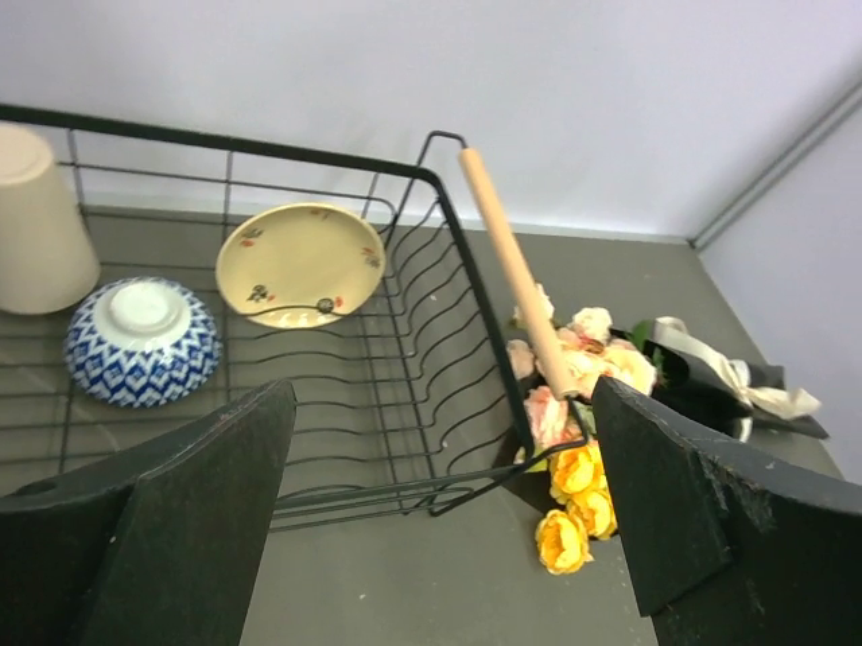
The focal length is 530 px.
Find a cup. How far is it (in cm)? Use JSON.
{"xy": [49, 263], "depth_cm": 41.2}
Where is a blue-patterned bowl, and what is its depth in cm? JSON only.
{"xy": [142, 346], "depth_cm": 40.4}
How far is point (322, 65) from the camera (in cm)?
51.8
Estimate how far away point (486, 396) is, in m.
0.580
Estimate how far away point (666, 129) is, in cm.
73.3
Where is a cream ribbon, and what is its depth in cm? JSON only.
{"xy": [788, 404], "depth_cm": 65.4}
